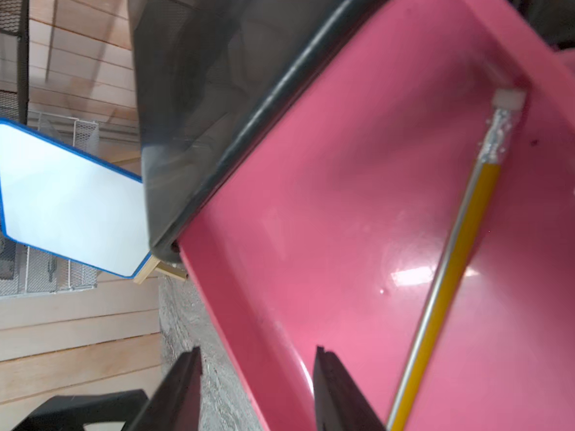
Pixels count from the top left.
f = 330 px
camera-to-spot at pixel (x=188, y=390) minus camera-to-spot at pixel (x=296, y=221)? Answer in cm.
approx. -8 centimetres
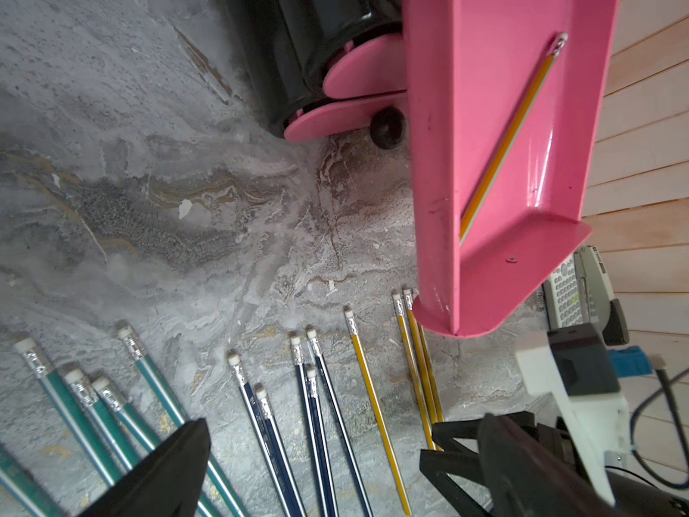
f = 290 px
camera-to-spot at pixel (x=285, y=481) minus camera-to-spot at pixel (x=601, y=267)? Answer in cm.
approx. -24 centimetres
